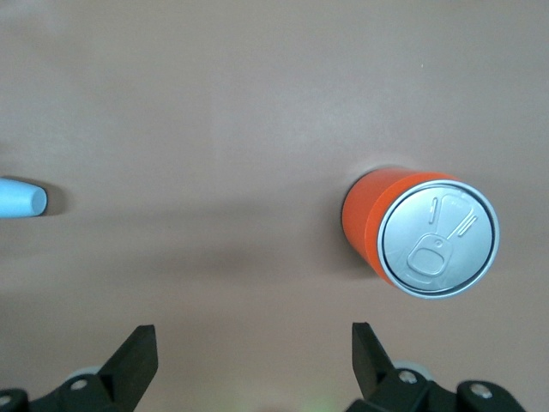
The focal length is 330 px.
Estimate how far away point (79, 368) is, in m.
0.699
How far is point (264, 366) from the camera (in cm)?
69.7
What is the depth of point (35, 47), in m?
0.596
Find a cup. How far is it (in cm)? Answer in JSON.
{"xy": [21, 198], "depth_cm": 58.3}
